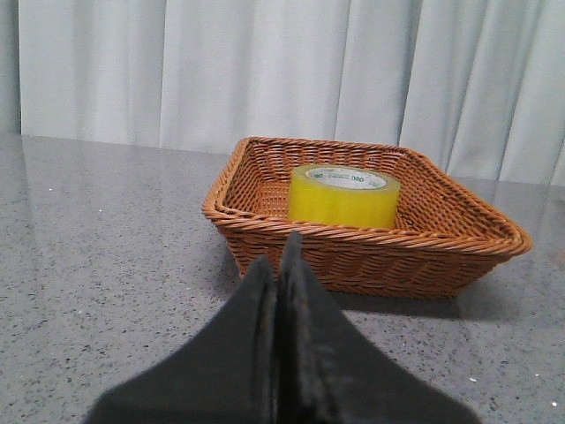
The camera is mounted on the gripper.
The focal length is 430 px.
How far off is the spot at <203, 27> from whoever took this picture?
733 mm.
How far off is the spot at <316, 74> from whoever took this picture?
744 mm.
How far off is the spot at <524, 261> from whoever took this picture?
443 mm.
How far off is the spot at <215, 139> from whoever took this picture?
794 mm.
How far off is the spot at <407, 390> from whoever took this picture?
63 mm.
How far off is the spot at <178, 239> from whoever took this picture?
418 mm.
